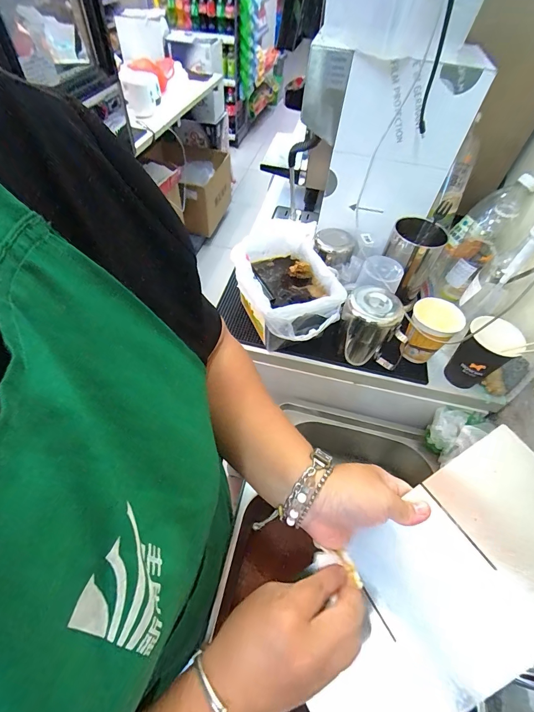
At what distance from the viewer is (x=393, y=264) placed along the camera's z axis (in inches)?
24.85

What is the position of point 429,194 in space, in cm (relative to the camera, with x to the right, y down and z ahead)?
(34.6, -34.6, 70.7)

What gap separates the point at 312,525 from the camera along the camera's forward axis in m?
0.284

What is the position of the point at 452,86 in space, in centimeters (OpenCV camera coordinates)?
(30.8, -44.9, 54.9)

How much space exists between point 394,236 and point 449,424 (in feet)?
1.272

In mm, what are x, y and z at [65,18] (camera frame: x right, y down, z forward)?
(-538, -899, 880)

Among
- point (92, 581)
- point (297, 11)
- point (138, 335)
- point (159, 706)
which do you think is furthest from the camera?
point (297, 11)

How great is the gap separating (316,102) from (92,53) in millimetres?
722

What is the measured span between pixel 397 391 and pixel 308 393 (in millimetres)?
177

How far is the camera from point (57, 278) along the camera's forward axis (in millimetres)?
160

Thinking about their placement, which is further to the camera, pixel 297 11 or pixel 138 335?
pixel 297 11

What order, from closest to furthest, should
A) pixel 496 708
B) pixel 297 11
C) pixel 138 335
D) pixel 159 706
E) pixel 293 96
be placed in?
pixel 138 335 < pixel 159 706 < pixel 496 708 < pixel 297 11 < pixel 293 96

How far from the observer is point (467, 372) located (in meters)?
0.603

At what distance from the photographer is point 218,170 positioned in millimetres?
2388

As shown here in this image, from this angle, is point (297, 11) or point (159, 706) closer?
point (159, 706)

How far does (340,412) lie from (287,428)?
42.1 cm

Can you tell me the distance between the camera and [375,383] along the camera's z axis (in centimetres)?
65.6

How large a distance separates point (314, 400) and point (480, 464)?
16.76 inches

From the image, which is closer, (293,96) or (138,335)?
(138,335)

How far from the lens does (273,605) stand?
24.2 centimetres

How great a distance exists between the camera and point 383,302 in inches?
22.90

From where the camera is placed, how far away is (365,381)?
656 mm
